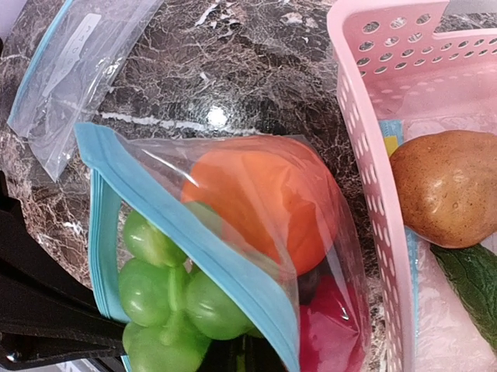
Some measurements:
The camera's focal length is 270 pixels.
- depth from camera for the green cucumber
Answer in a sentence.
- Along the camera's viewing axis, the green cucumber is 114 mm out.
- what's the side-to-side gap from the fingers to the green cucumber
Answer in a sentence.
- The lateral move that lines the hand up with the green cucumber is 129 mm to the right.
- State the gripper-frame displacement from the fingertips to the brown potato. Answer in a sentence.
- From the current fingertip position, the brown potato is reached by moving 94 mm to the right, 51 mm up and 31 mm forward.
